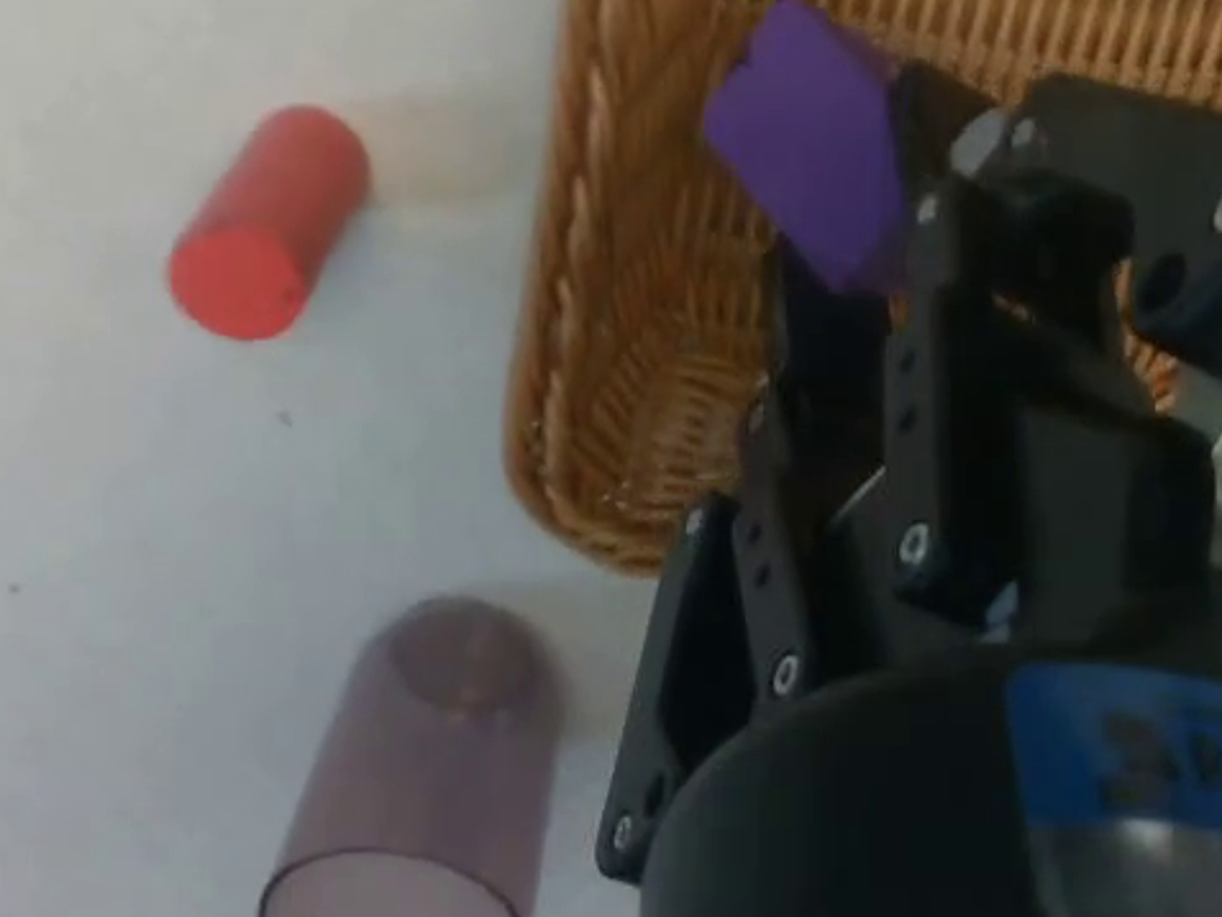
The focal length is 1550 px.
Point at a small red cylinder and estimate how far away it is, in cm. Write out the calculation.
Position in the image: (249, 257)
Endpoints: (218, 186), (324, 257)
Size in pixels = sqrt((324 - 218)**2 + (257 - 186)**2) = 128 px
Physical size ~ 2.7 cm
Depth = focal length * physical size / size in pixels = 1550 * 2.7 / 128 = 32.7 cm
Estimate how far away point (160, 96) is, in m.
0.37
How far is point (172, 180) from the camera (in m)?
0.39
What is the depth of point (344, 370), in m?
0.42
